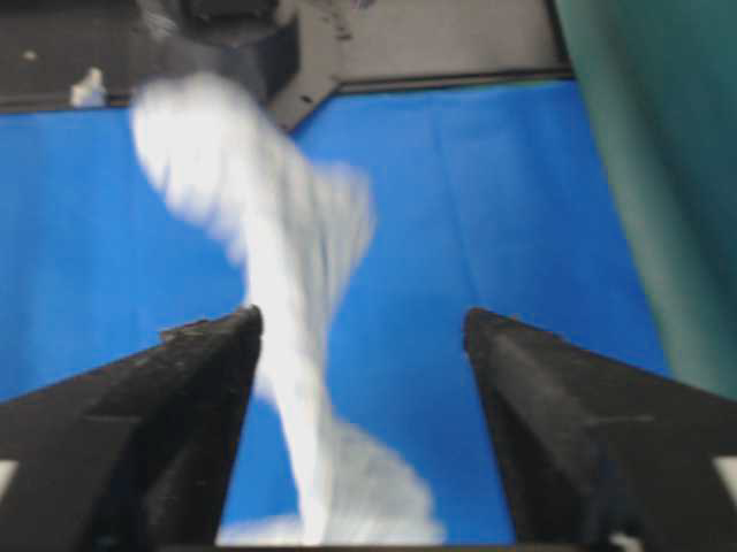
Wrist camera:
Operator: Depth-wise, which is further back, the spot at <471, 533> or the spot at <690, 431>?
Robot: spot at <471, 533>
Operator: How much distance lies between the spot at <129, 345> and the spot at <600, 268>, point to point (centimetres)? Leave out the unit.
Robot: 35.1
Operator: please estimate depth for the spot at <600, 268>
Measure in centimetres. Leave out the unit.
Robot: 57.0
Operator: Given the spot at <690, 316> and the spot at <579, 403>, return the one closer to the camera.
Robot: spot at <579, 403>
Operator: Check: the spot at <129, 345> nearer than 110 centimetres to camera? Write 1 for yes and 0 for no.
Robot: 1
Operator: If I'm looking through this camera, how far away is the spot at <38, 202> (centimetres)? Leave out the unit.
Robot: 55.7
